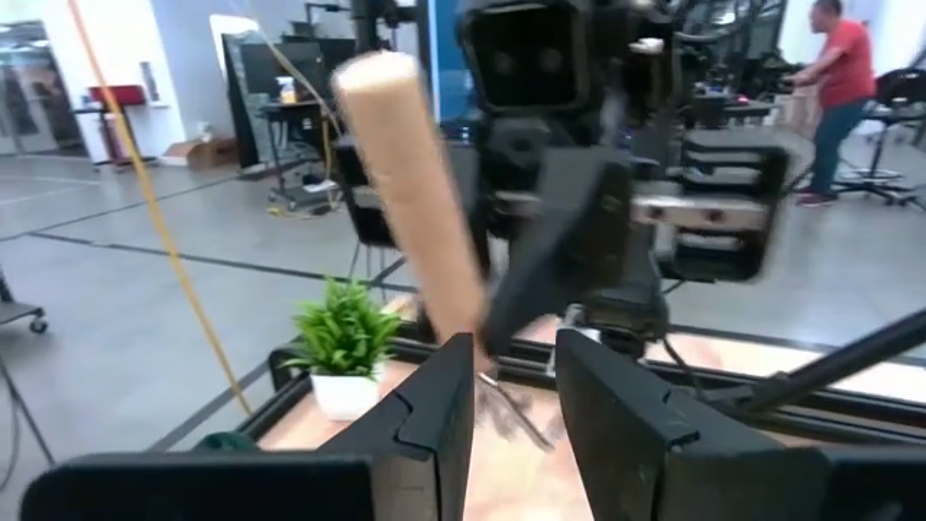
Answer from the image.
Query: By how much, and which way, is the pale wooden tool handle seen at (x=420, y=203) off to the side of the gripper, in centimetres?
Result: 2.0 centimetres left.
